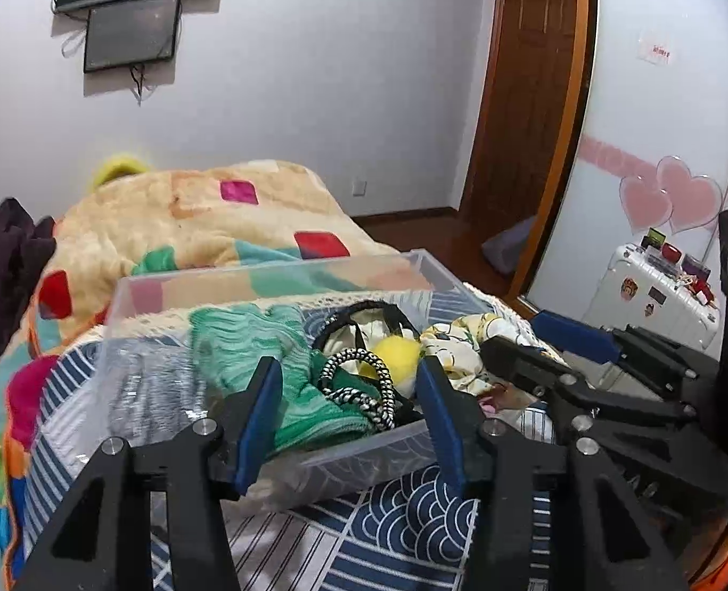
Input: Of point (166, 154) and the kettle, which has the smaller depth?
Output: Not in the image.
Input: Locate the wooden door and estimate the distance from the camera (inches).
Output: (526, 97), 61.4 inches
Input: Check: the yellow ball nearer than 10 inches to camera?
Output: Yes.
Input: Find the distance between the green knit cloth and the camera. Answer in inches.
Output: 5.7 inches.
